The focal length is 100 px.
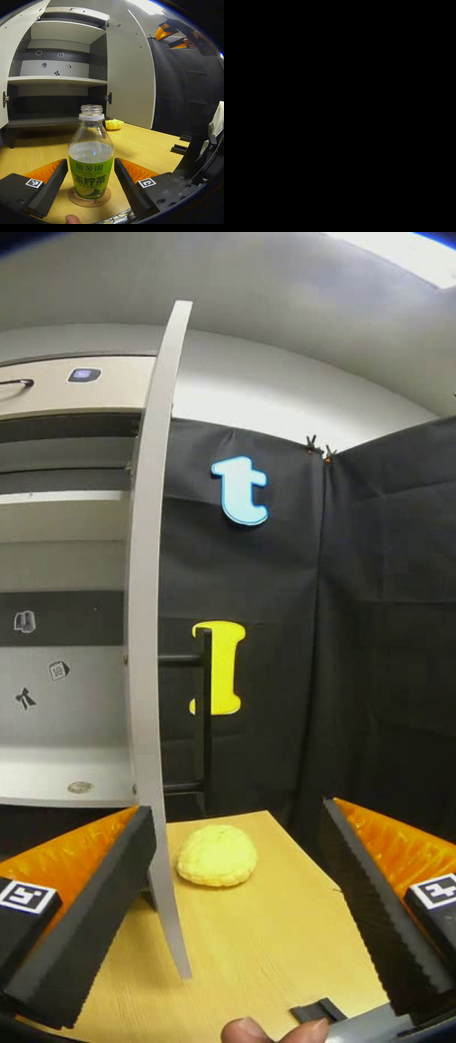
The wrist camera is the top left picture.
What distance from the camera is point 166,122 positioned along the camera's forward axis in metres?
1.235

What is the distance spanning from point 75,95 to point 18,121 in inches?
16.76

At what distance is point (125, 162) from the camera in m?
0.128

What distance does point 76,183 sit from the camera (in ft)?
0.382

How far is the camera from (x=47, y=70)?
512 mm

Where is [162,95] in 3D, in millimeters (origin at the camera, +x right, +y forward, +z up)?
(707, 1239, 254)

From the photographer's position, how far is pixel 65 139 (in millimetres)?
453

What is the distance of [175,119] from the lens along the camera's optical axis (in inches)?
44.12

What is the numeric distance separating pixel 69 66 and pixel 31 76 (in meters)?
0.417

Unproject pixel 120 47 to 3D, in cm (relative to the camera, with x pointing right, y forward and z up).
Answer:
(6.3, 38.8, 35.4)

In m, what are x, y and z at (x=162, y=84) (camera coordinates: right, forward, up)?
(0.713, 1.206, 0.419)

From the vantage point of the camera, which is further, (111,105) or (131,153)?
(111,105)

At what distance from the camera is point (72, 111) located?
2.063 feet

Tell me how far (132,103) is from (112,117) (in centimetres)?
13.6

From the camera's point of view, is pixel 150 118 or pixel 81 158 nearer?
pixel 81 158

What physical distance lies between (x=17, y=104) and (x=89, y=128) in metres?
0.606

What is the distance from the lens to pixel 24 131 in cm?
43.0

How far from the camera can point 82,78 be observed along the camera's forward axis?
38.8 cm

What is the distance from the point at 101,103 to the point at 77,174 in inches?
17.78

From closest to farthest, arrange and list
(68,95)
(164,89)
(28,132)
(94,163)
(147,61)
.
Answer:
(94,163) < (147,61) < (28,132) < (68,95) < (164,89)

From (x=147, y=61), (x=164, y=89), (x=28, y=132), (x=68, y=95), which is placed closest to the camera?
(x=147, y=61)

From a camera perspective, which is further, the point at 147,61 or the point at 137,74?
the point at 137,74

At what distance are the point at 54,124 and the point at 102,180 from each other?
12.13 inches
